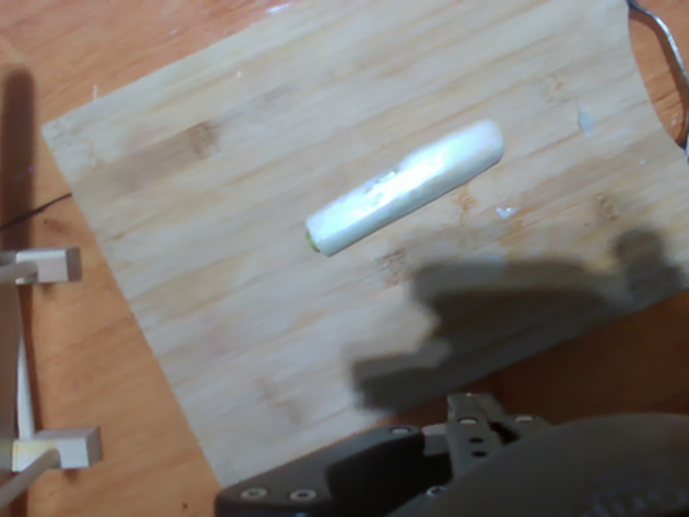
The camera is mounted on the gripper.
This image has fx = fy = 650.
The distance from the camera to pixel (216, 81) is 374 millimeters.
The distance from the camera to pixel (643, 178) is 374 millimeters.
As the crow flies, pixel (216, 81) to pixel (69, 160) is 96 millimeters.
